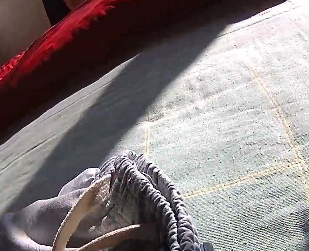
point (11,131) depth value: 79 cm
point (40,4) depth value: 223 cm
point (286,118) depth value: 28 cm
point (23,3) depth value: 222 cm
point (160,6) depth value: 69 cm
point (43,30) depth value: 235 cm
